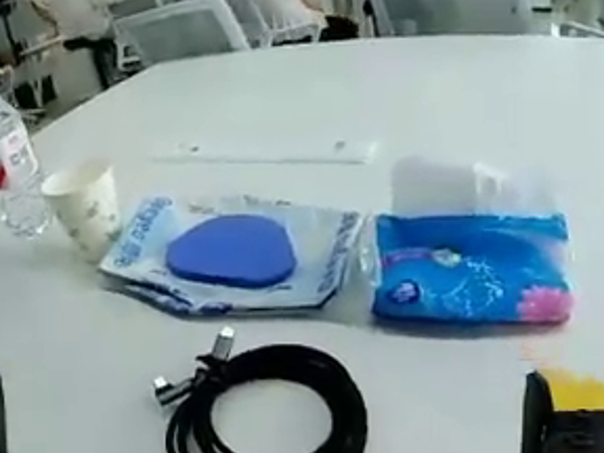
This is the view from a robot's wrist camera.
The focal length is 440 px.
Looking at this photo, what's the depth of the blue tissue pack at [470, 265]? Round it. 28 centimeters
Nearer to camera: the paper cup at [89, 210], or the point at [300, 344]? the point at [300, 344]
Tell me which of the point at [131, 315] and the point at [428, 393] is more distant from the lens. the point at [131, 315]
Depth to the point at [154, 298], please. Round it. 34 centimeters
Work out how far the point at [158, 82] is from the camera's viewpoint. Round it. 100 centimeters
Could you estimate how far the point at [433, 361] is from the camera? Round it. 26 centimeters
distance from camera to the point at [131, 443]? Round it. 24 centimeters
